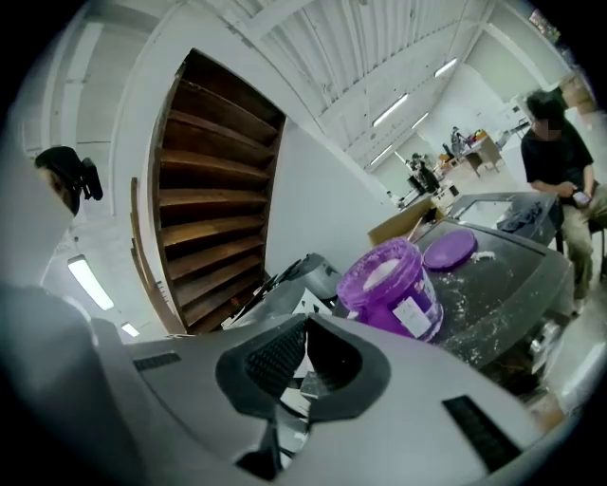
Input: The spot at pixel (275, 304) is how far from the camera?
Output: 59.3 cm
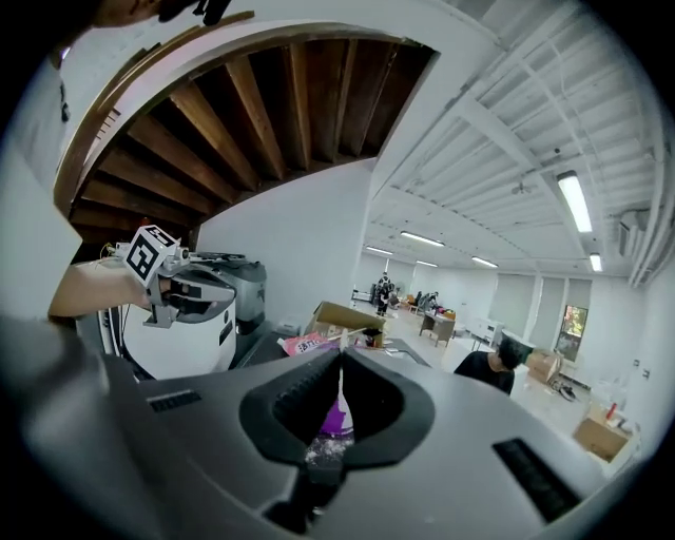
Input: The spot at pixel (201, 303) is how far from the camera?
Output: 24.8 cm
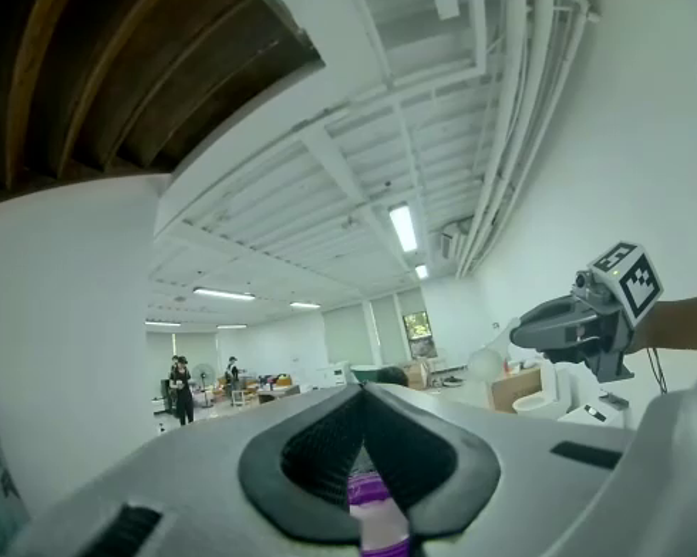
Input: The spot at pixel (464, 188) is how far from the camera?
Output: 220.3 cm
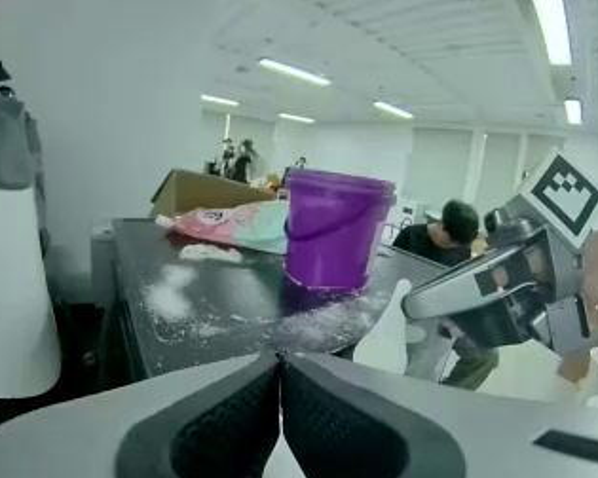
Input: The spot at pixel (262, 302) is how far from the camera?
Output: 35.2 cm
